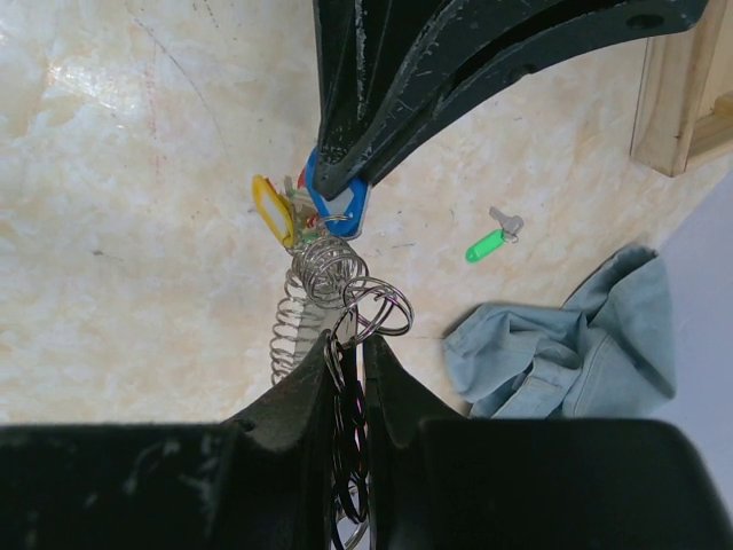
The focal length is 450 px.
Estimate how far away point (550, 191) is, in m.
0.465
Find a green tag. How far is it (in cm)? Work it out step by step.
Position in the image: (493, 241)
Endpoints: (467, 258), (503, 235)
Apparent size = √((503 - 467)² + (258 - 235)²) = 43 px
Actual size ≈ 4.4 cm
Depth = focal length · actual size / apparent size = 450 · 4.4 / 43 = 46.0 cm
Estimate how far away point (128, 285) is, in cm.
36.4
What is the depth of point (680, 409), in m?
0.532
